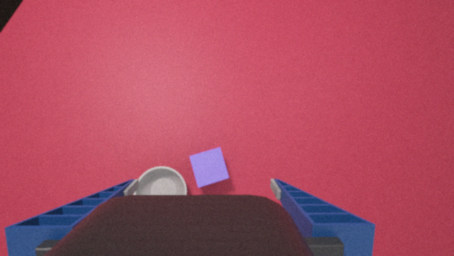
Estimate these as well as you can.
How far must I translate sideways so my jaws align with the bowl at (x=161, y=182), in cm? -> It's 9.3 centimeters left.
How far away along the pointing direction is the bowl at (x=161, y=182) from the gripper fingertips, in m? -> I'd say 0.248 meters.
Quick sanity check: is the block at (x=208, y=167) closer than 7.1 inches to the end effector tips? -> No.
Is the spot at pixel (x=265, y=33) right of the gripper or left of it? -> Right.
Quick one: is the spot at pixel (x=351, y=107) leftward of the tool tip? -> No.
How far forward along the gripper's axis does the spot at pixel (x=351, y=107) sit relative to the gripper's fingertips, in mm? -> 327 millimeters from the fingertips.
